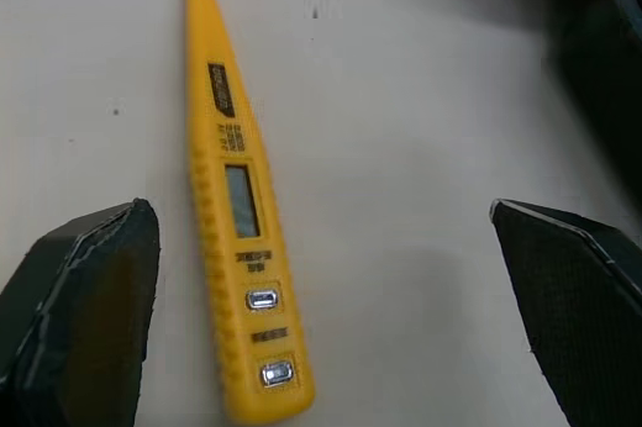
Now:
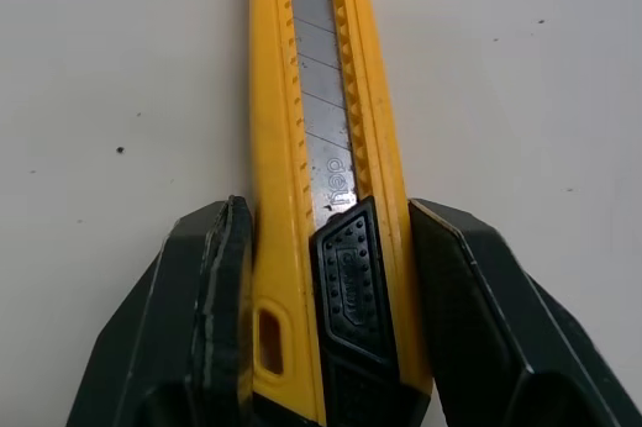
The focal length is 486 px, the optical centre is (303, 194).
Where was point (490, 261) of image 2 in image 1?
on the gripper
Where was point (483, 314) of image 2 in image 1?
on the gripper
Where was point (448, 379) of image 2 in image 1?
on the gripper
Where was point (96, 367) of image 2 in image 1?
on the gripper
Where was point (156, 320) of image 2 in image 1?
on the gripper
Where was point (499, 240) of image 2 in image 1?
on the gripper
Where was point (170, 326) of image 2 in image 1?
on the gripper
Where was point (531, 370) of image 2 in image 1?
on the gripper
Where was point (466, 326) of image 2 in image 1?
on the gripper
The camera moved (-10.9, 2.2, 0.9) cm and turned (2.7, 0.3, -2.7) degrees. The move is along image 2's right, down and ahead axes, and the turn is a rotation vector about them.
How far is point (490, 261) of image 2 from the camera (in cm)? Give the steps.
Same point in image 1: it moves with the camera, so can't triangulate
Depth ~ 6.8 cm
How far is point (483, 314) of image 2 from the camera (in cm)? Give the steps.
Same point in image 1: it moves with the camera, so can't triangulate
Depth ~ 6.3 cm
